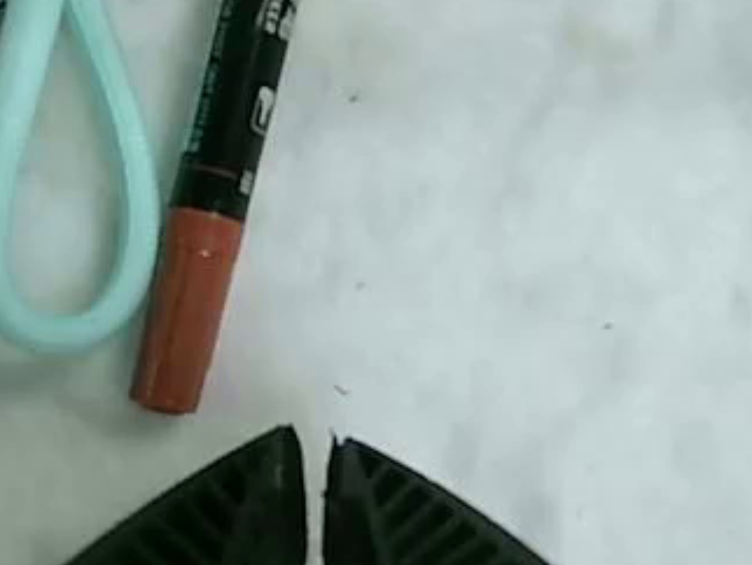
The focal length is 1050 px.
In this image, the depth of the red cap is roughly 15.0 centimeters.
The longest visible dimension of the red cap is 2.9 centimeters.
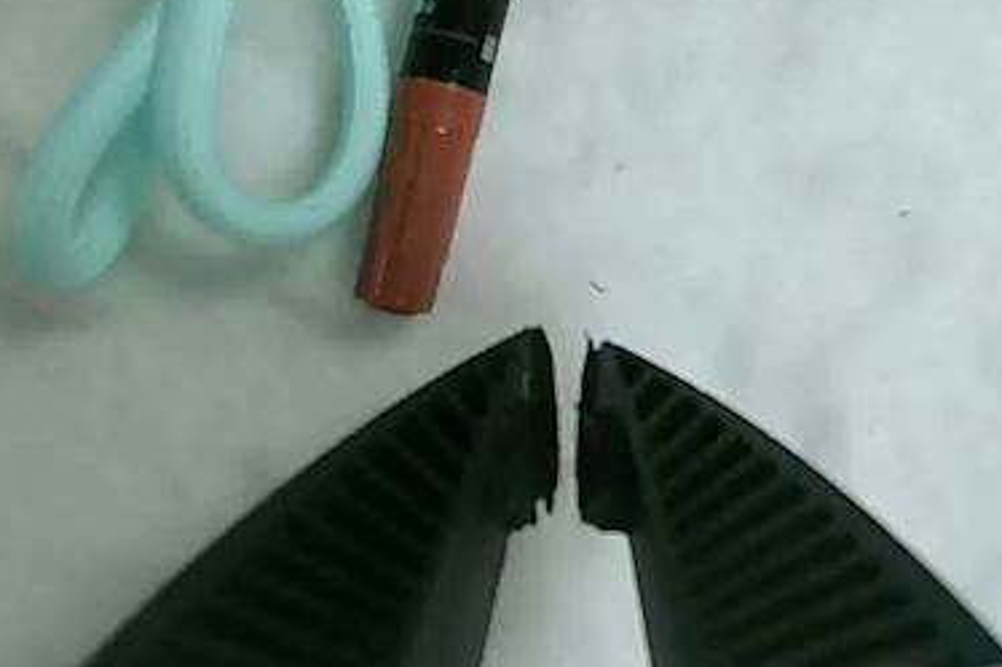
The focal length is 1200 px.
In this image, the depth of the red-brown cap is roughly 15.0 centimeters.
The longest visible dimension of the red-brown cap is 2.9 centimeters.
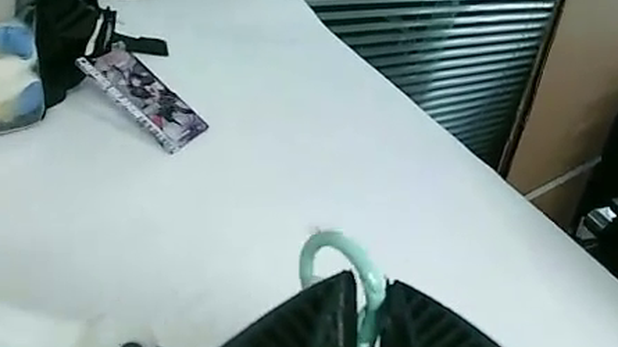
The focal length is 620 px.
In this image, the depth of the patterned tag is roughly 52.8 centimeters.
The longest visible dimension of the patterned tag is 10.3 centimeters.
